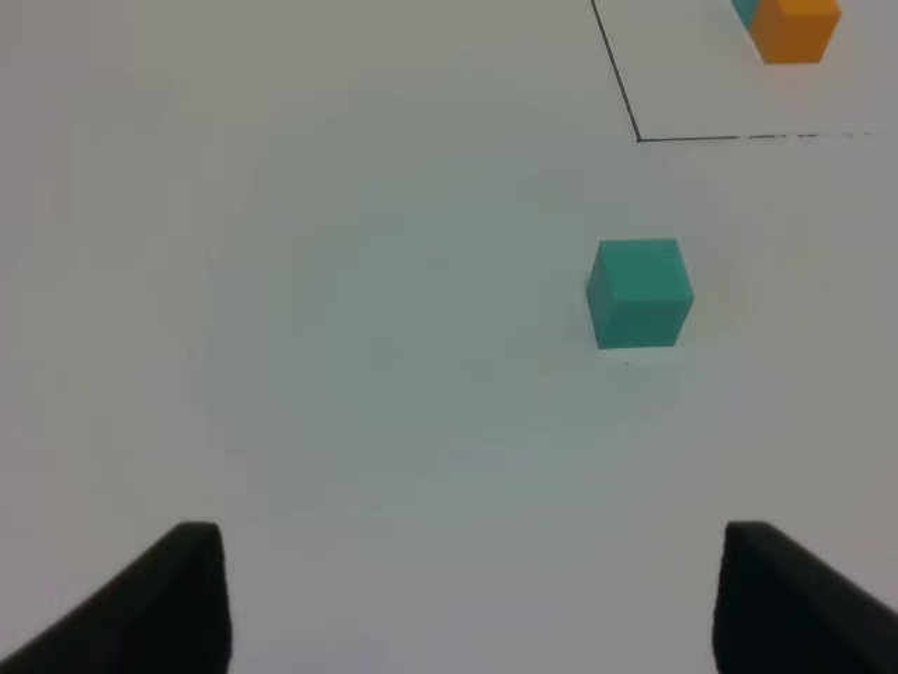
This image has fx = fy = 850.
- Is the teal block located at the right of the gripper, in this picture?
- Yes
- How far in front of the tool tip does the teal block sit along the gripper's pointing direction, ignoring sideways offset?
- 0.282 m
